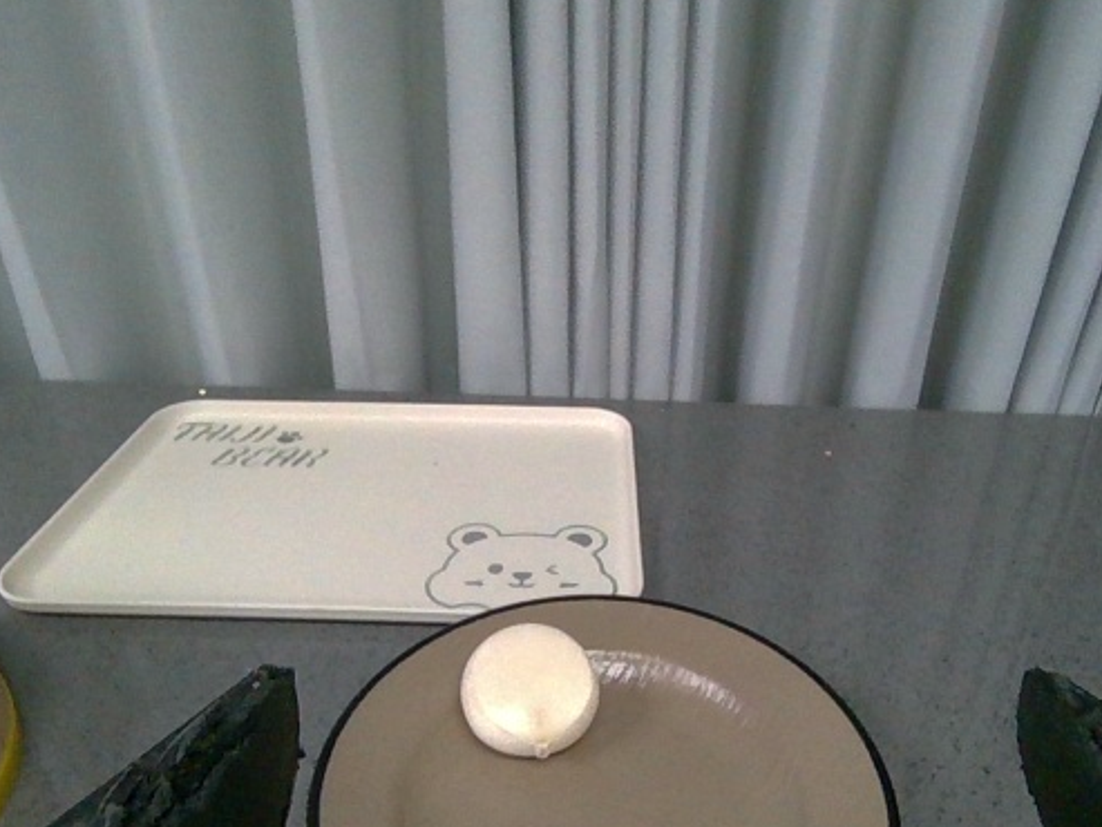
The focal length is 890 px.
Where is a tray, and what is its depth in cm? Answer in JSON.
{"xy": [399, 512], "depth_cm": 59.7}
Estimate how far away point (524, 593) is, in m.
0.517
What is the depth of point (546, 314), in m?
0.716
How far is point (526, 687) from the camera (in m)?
0.383
